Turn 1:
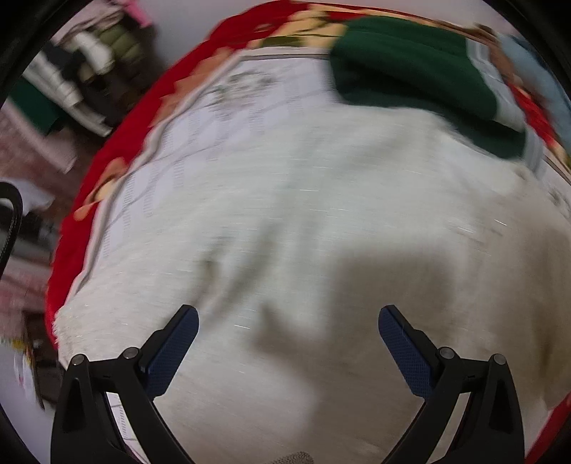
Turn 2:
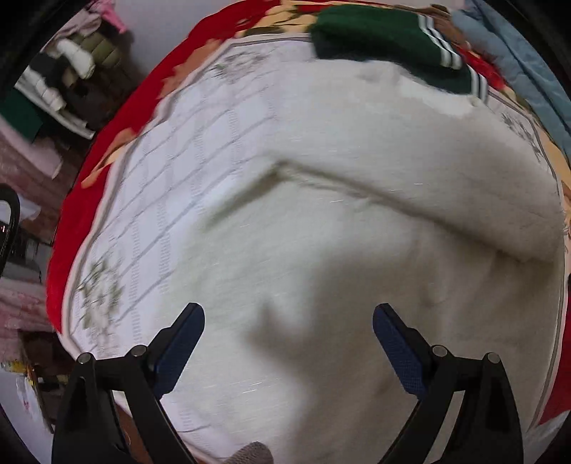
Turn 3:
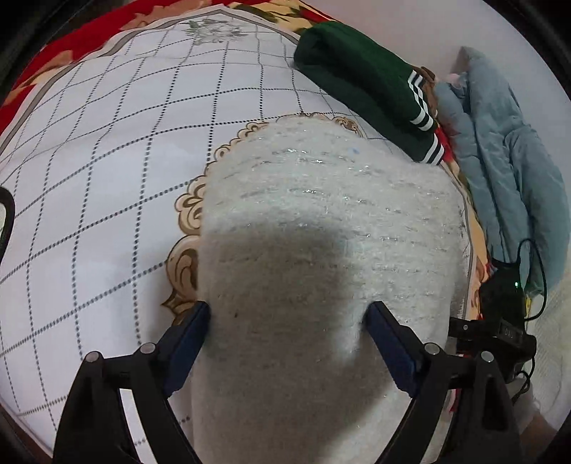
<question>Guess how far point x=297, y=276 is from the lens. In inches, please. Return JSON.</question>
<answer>{"result_in": 4.2}</answer>
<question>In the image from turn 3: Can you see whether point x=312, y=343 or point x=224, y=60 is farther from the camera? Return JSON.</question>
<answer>{"result": "point x=224, y=60"}</answer>
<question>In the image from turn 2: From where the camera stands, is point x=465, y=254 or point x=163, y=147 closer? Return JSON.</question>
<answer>{"result": "point x=465, y=254"}</answer>
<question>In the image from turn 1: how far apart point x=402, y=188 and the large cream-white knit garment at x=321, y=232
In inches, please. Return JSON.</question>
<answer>{"result_in": 3.8}</answer>
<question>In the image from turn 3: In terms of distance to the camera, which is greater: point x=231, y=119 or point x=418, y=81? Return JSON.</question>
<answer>{"result": "point x=418, y=81"}</answer>
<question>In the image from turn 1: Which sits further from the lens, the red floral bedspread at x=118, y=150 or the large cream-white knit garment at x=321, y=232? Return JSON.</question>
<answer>{"result": "red floral bedspread"}</answer>
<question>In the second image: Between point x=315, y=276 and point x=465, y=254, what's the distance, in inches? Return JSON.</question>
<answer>{"result_in": 6.7}</answer>
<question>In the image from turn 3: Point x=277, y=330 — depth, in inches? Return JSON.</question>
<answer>{"result_in": 4.0}</answer>
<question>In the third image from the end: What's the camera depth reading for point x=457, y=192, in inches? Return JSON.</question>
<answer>{"result_in": 7.0}</answer>
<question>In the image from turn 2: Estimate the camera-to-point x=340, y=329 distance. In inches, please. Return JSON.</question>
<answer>{"result_in": 7.1}</answer>
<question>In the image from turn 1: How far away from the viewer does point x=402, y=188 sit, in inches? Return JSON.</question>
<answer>{"result_in": 7.5}</answer>
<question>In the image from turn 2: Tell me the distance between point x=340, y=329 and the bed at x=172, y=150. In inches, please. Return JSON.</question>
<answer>{"result_in": 12.9}</answer>
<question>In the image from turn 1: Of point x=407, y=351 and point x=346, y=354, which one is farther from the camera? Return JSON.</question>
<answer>{"result": "point x=346, y=354"}</answer>
